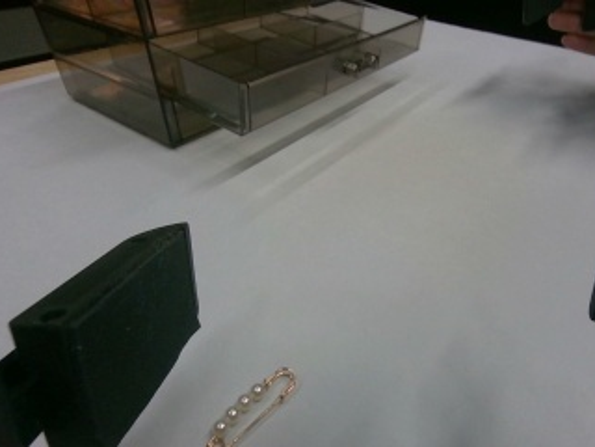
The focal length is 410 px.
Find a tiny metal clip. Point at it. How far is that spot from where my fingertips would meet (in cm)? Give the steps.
Where the fingertips would meet: at (389, 250), depth ≈ 11.4 cm
Tiny metal clip: at (251, 397), depth ≈ 15.2 cm
Ahead = object depth - fingertip depth = 15.2 - 11.4 = 3.8 cm
Right of the fingertips ≈ -4.9 cm
Down from the fingertips ≈ 5.8 cm
Distance = √(ahead² + right² + down²) = √(3.8² + (-4.9)² + 5.8²) = 8.5 cm
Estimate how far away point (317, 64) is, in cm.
26.0
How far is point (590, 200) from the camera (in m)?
0.27
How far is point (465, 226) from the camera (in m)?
0.24
